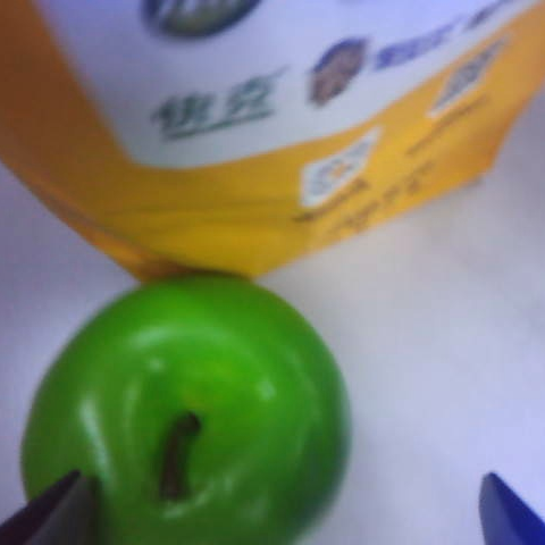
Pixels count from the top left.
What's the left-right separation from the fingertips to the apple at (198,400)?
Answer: 2.0cm to the left, more or less.
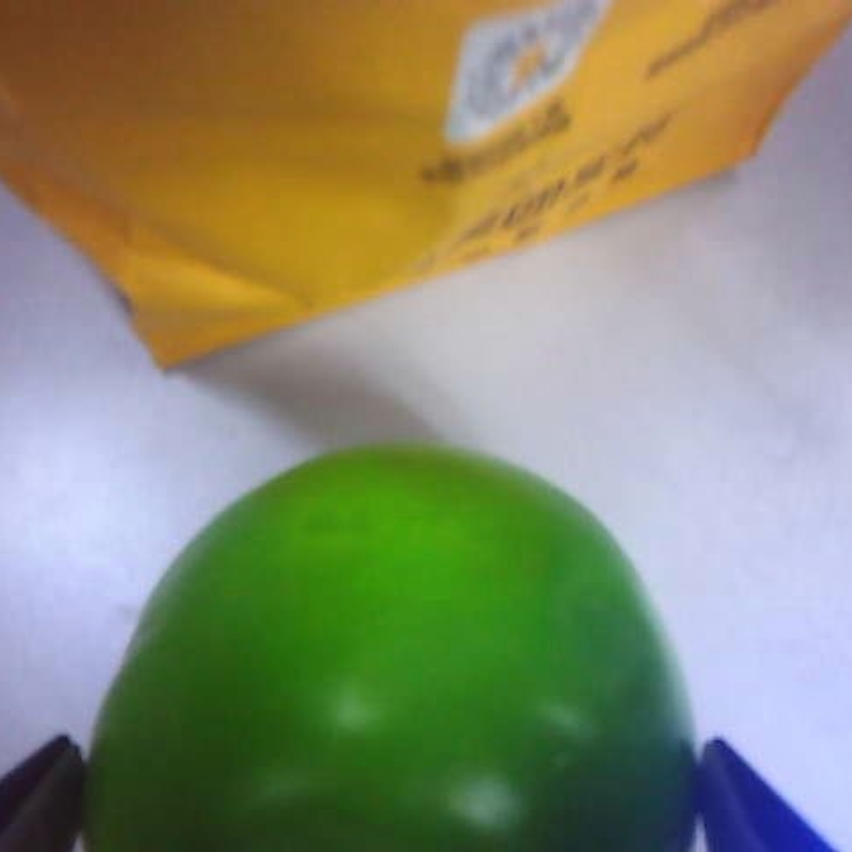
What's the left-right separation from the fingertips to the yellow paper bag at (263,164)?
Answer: 1.3cm to the left, more or less.
